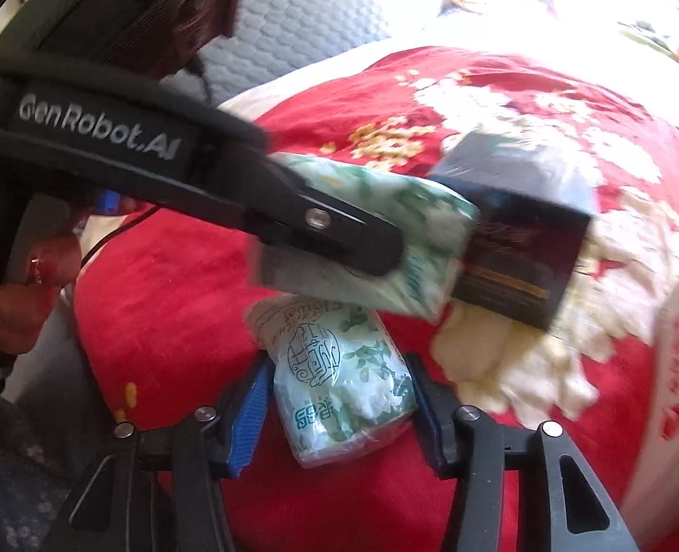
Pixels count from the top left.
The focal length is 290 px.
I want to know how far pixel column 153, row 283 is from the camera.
It's about 19.3 centimetres away.
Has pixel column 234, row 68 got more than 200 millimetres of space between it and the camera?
yep
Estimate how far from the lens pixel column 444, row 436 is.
6.7 centimetres from the camera.
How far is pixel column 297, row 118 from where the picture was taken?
That's 29.9 centimetres.
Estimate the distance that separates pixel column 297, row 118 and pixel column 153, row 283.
They're about 23.5 centimetres apart.
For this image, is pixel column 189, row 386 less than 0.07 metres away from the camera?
nope
